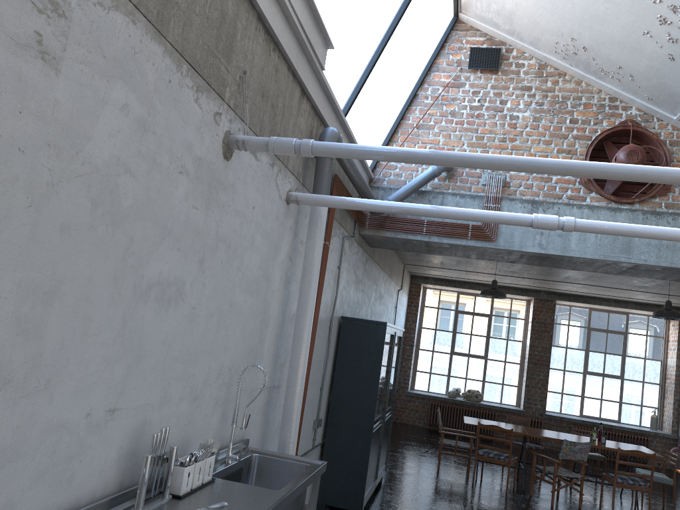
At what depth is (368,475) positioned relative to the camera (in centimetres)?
713

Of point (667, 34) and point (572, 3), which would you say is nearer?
point (667, 34)

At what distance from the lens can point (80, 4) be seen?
6.97 feet

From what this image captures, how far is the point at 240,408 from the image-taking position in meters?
4.22

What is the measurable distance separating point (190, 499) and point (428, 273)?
1235 centimetres

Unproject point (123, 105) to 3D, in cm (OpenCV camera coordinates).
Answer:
(-90, -62, 245)

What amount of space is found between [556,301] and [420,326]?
12.0ft

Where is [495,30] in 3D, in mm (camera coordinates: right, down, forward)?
(2064, -2992, 7839)

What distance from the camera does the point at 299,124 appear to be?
190 inches

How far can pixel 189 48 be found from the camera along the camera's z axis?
2.93 metres

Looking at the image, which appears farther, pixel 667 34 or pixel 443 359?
pixel 443 359

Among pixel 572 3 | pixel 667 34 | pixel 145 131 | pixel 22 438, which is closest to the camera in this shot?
pixel 22 438

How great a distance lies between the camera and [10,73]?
6.08 feet

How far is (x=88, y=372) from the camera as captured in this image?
7.94 feet

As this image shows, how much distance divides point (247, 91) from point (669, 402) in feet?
48.2

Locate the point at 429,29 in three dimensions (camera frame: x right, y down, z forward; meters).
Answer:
(1.12, -2.83, 7.39)

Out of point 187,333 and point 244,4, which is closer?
point 187,333

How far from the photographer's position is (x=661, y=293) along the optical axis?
1265cm

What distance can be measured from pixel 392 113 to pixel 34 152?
6191mm

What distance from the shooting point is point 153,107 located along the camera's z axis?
2.67 meters

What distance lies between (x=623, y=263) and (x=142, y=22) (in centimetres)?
649

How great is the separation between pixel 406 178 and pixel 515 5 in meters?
2.48

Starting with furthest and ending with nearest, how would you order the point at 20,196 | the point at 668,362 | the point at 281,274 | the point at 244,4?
1. the point at 668,362
2. the point at 281,274
3. the point at 244,4
4. the point at 20,196
